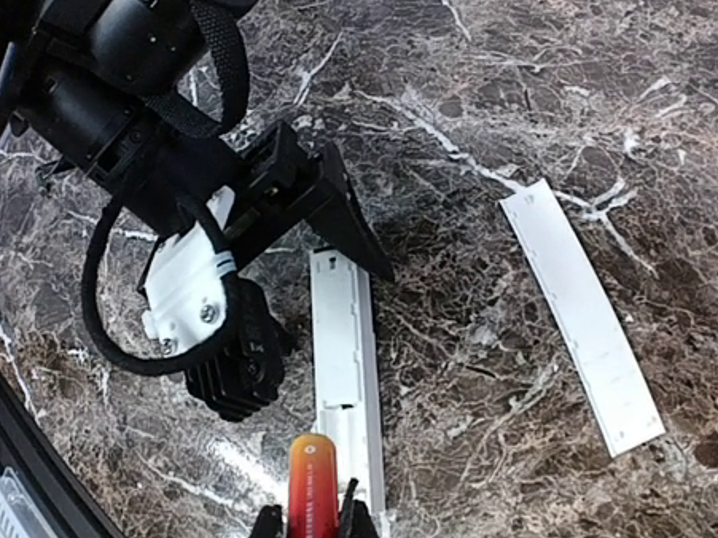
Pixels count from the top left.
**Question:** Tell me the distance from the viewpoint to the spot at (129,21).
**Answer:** 16.7 centimeters

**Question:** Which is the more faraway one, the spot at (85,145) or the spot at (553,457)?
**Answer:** the spot at (553,457)

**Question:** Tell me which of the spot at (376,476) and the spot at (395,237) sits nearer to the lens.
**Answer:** the spot at (376,476)

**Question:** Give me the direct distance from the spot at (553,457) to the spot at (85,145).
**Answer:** 26.2 centimeters

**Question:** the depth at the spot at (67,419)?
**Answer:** 39.8 centimeters

